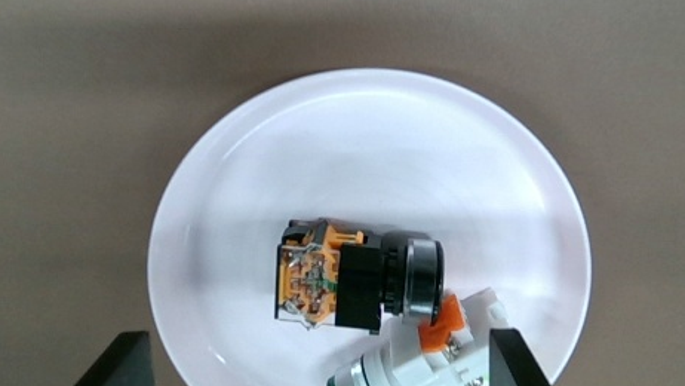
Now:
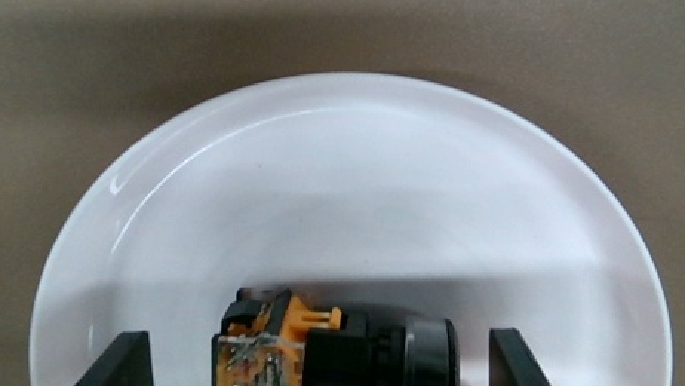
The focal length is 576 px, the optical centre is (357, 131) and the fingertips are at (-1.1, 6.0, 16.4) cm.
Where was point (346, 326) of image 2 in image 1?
[367, 242]
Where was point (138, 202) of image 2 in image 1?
[221, 158]
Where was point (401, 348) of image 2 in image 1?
[404, 258]
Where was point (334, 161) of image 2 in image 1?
[359, 129]
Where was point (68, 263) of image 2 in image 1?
[174, 201]
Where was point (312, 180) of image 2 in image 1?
[343, 142]
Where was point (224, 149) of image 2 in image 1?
[282, 120]
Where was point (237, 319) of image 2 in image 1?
[292, 237]
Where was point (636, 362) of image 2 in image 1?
[568, 273]
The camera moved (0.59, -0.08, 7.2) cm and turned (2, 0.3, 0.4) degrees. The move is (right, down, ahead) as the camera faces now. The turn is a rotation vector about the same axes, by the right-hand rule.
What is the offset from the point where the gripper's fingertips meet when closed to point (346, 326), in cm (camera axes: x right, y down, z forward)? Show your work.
Same point in image 1: (367, 242)
Lens distortion: small
Without the rotation = (367, 242) rotated by (-2, -0.3, -0.4) degrees = (365, 263)
Parallax in y = 263 − 326 = -63 px
Pixels from centre = 263 − 131 = 132 px
Depth = (focal length × move down − pixels from centre × move ahead) ÷ parallax = (576 × (-0.08) − 132 × 7.2) ÷ (-63) = (-46.08 − 950.4) ÷ (-63) = -996.48 ÷ (-63) = 15.8 cm
Right of the camera = (x − centre x) × depth ÷ focal length = (346 − 357) × 15.8 ÷ 576 = -0.3 cm
Down from the camera = (y − centre y) × depth ÷ focal length = (326 − 131) × 15.8 ÷ 576 = 5.3 cm
Offset = (right, down, depth) − fingertips = (-0.3, 5.3, 15.8) − (-1.1, 6.0, 16.4) = (0.8, -0.7, -0.6) cm
Between the fingers? yes
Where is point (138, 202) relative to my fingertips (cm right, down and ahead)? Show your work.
Same point in image 1: (221, 158)
Lens distortion: small
Without the rotation = (221, 158) rotated by (-2, -0.3, -0.4) degrees = (218, 179)
Parallax in x = 218 − 138 = 80 px
Pixels from centre = 218 − 357 = -139 px
Depth = (focal length × move right − pixels from centre × move ahead) ÷ parallax = (576 × 0.59 − (-139) × 7.2) ÷ 80 = (339.84 − (-1000.8)) ÷ 80 = 1340.64 ÷ 80 = 16.8 cm
Right of the camera = (x − centre x) × depth ÷ focal length = (138 − 357) × 16.8 ÷ 576 = -6.4 cm
Down from the camera = (y − centre y) × depth ÷ focal length = (202 − 131) × 16.8 ÷ 576 = 2.1 cm
Offset = (right, down, depth) − fingertips = (-6.4, 2.1, 16.8) − (-1.1, 6.0, 16.4) = (-5.3, -3.9, 0.4) cm
Between the fingers? no
